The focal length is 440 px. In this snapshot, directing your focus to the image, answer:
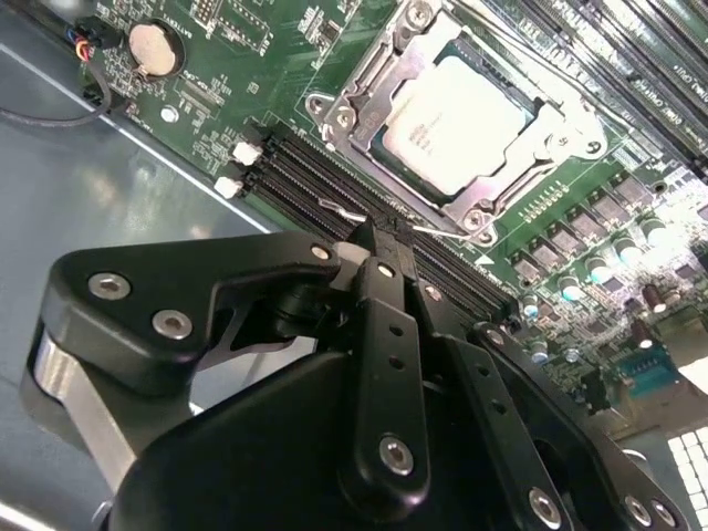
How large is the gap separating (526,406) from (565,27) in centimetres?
12.4

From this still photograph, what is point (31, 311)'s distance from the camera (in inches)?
5.18

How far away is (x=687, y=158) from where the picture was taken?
158 mm

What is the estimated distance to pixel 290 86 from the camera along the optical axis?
17.8 centimetres

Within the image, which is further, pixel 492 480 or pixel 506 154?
pixel 506 154

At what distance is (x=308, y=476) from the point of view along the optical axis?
0.200 ft

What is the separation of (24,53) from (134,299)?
19.1cm

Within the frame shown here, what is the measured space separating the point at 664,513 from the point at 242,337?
0.090 metres

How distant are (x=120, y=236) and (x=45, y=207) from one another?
0.084 feet

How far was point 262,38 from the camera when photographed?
16.9 cm

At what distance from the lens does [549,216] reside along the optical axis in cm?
18.6

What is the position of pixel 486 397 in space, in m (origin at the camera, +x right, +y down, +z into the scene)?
(0.026, 0.026, 0.084)

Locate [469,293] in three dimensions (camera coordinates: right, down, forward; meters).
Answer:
(0.058, 0.015, 0.216)

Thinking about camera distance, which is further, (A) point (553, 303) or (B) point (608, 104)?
(A) point (553, 303)

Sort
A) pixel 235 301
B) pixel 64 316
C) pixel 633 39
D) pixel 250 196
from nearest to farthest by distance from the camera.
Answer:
pixel 64 316, pixel 235 301, pixel 633 39, pixel 250 196

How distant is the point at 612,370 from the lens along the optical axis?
0.226 meters

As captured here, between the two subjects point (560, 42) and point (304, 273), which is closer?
point (304, 273)

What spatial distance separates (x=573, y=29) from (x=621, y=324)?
0.138m

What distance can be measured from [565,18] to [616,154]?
55 mm

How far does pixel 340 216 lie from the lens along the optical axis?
0.207 metres

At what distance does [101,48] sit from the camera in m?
0.174

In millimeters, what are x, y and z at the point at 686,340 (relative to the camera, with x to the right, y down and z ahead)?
(144, 33, 187)

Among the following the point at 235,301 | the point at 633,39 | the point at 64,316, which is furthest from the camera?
the point at 633,39
